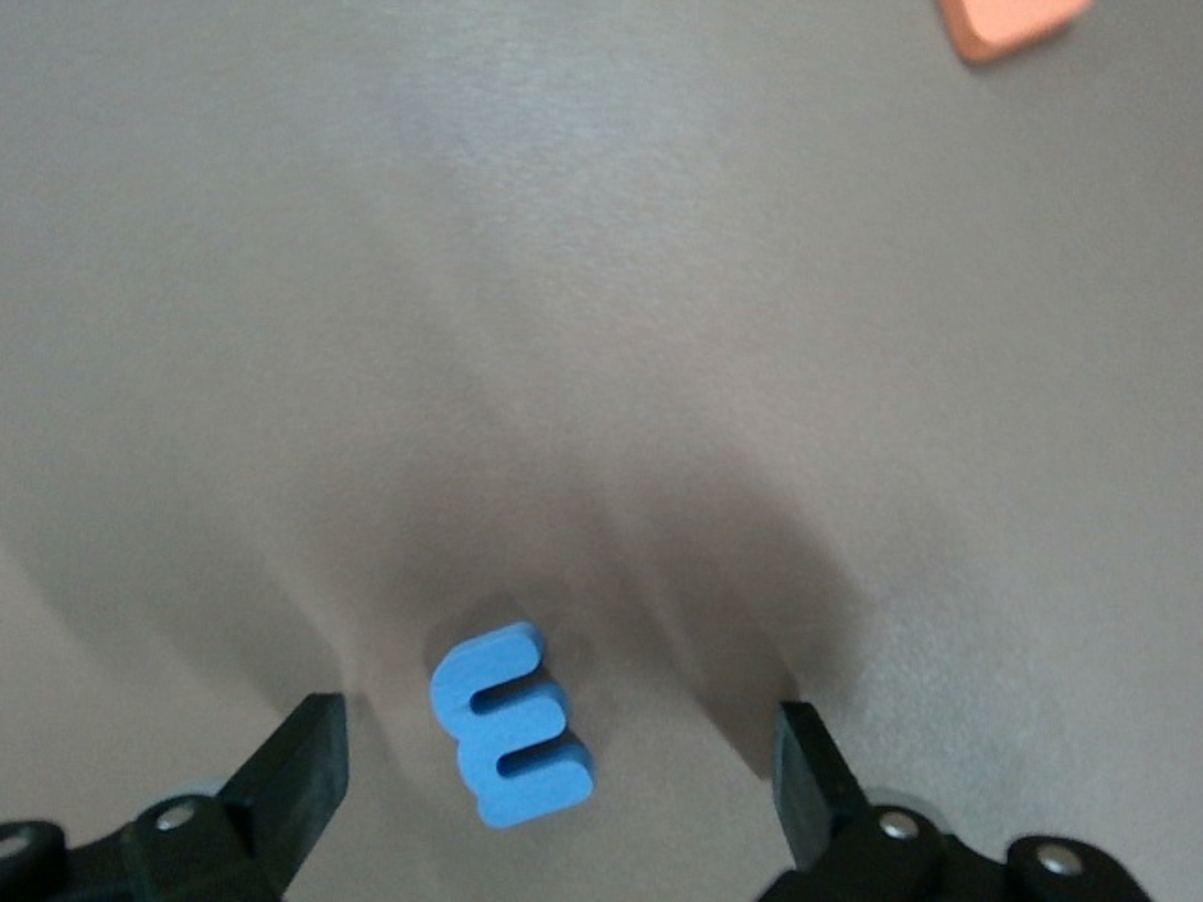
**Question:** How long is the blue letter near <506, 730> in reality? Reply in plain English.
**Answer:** About 3.8cm, I think.

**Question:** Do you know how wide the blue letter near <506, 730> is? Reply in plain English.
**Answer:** Looks like 2.4cm.

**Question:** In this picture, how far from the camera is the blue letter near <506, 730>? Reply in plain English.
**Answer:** It's roughly 14.3cm from the lens.

